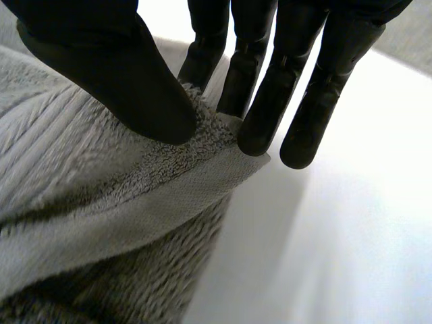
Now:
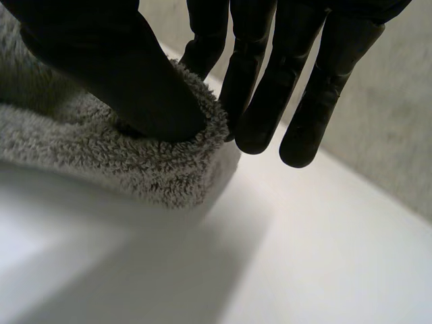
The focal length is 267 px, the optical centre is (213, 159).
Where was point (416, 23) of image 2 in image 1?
out of view
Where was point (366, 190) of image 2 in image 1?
[385, 68]
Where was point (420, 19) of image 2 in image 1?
out of view
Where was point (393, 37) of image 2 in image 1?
out of view
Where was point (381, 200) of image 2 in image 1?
[404, 76]
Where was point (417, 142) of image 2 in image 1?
out of view
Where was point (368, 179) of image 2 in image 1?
[392, 55]
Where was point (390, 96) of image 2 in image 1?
out of view
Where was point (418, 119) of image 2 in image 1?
out of view
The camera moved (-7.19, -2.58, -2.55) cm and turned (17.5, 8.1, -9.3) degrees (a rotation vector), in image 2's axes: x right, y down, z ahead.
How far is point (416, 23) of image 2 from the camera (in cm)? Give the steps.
Same point in image 1: out of view, so can't triangulate
Depth ≈ 49.8 cm
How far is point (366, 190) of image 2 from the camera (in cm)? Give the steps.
Same point in image 1: (385, 68)
Lens distortion: small
With the camera's turn undone = (385, 68) rotated by (-17.5, -8.1, 9.3) degrees = (335, 179)
Parallax in x = 335 − 366 = -31 px
Pixels from centre = 335 − 213 = 122 px
Depth = (focal length × move right − pixels from centre × move ahead) ÷ parallax = (267 × (-7.19) − 122 × (-2.55)) ÷ (-31) = (-1919.73 − (-311.1)) ÷ (-31) = -1608.63 ÷ (-31) = 51.9 cm
